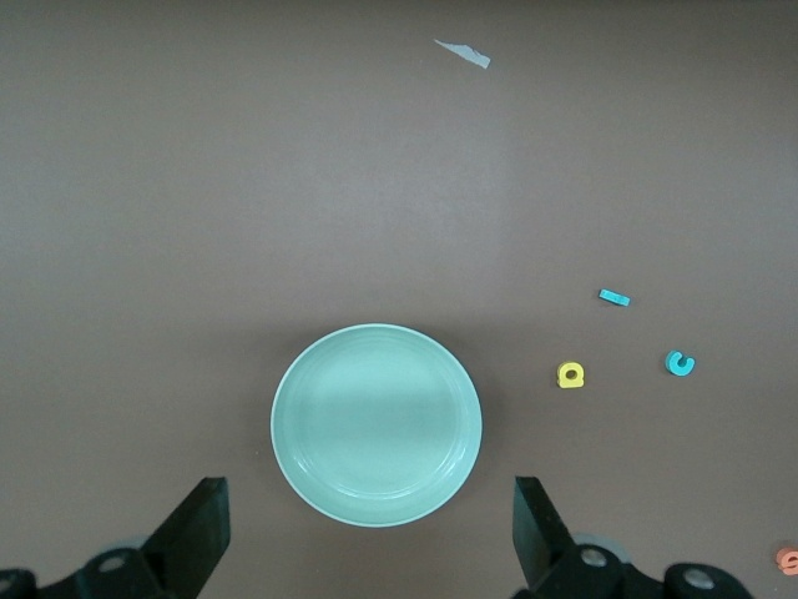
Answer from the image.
The green plate at (378,418) — how wide is it in reality? [centimeters] Tell me briefly. -> The green plate at (378,418) is roughly 19.6 cm across.
